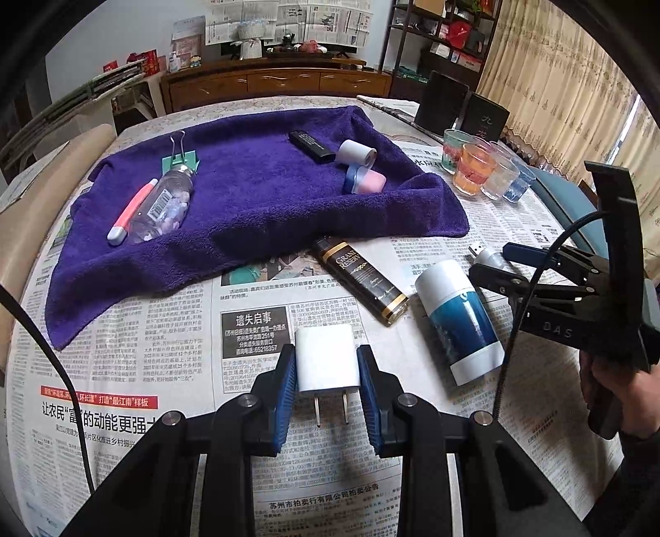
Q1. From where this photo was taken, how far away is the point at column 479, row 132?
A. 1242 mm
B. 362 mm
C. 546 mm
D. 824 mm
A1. B

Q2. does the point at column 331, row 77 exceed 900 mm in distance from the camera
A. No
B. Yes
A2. B

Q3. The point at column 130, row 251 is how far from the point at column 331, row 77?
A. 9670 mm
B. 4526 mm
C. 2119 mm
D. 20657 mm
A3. C

